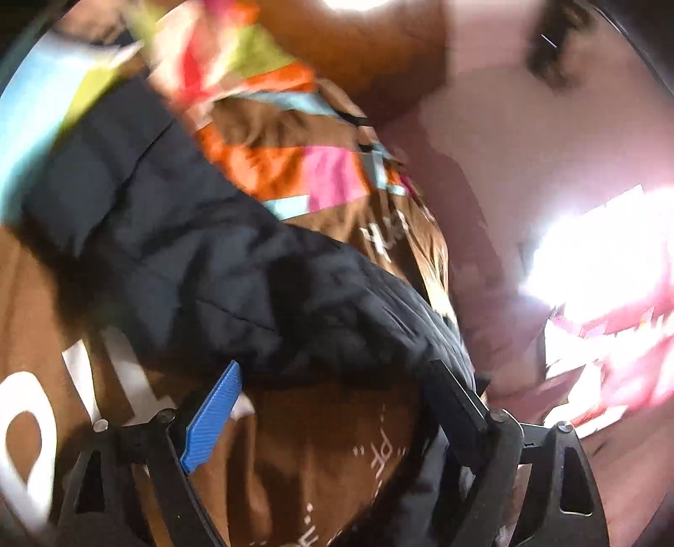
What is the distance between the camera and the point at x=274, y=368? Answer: The camera is 12.9 cm from the point at x=274, y=368.
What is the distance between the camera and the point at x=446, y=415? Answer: The camera is 8.9 cm from the point at x=446, y=415.
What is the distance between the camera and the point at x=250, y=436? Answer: The camera is 10.8 cm from the point at x=250, y=436.
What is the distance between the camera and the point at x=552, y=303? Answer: The camera is 100.7 cm from the point at x=552, y=303.
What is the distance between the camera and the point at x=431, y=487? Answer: The camera is 15.7 cm from the point at x=431, y=487.
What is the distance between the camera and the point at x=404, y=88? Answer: The camera is 77.3 cm from the point at x=404, y=88.
